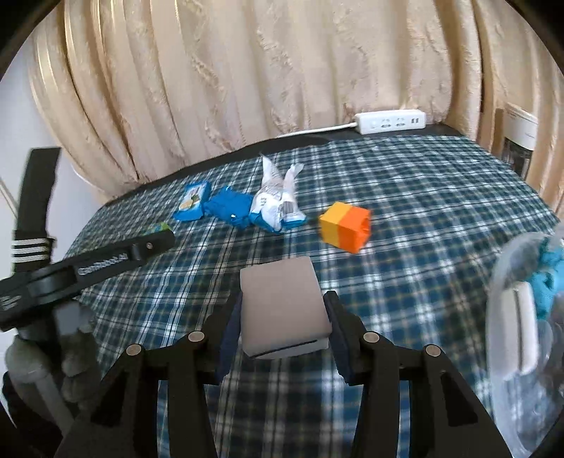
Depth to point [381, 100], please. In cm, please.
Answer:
39 centimetres
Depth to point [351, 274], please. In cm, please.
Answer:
18 centimetres
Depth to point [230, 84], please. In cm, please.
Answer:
38 centimetres
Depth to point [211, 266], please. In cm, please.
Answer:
23 centimetres
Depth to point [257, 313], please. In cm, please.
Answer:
10 centimetres
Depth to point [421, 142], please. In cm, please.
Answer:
34 centimetres
